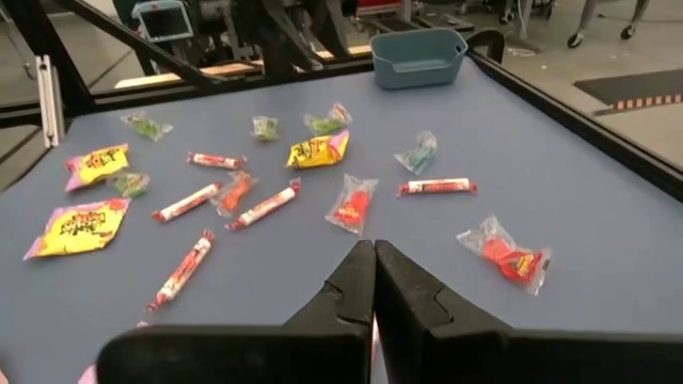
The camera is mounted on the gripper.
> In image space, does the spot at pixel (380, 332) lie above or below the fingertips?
Below.
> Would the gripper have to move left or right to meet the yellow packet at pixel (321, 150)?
Left.
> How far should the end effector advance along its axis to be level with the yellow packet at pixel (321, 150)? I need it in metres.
Approximately 0.309 m.
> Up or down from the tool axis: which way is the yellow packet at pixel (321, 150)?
Down.
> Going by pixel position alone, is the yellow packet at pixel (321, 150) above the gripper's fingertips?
Yes.
